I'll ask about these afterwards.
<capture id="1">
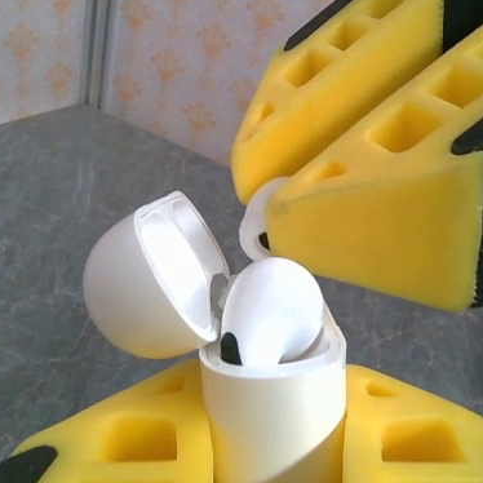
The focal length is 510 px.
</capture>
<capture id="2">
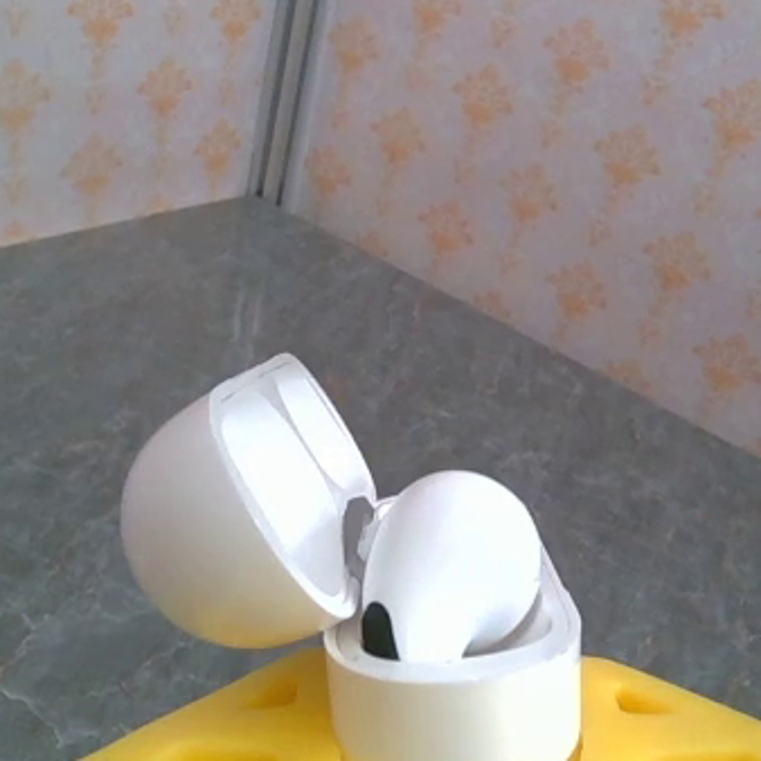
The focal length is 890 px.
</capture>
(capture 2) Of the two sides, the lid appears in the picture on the left.
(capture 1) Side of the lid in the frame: left.
